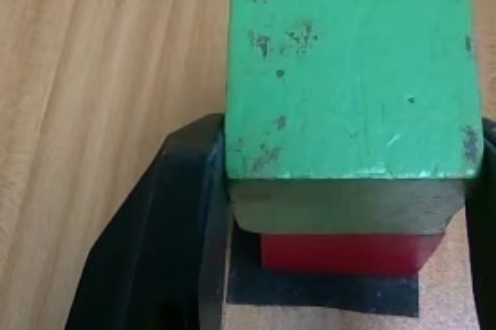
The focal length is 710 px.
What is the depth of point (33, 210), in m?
0.191
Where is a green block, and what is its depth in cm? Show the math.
Pixel: (352, 87)
Edges: (228, 94), (478, 94)
Apparent span = 478 - 228 = 250 px
True span ≈ 3.9 cm
Depth = focal length · true span / apparent span = 710 · 3.9 / 250 = 11.1 cm
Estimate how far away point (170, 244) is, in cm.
8.5
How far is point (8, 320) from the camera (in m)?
0.177
